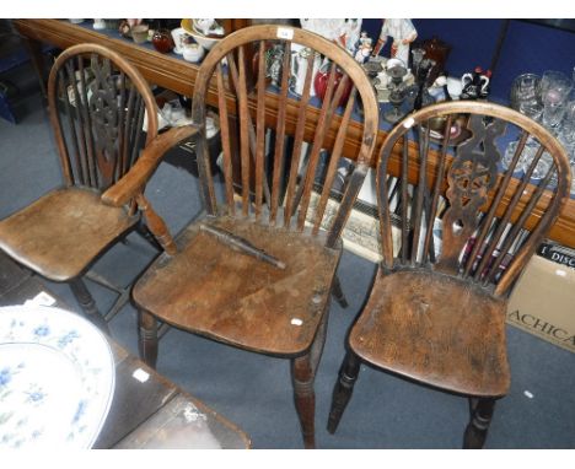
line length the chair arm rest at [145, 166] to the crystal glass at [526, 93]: 3.7 feet
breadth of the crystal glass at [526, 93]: 0.3 feet
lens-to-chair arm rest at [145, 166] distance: 5.1 feet
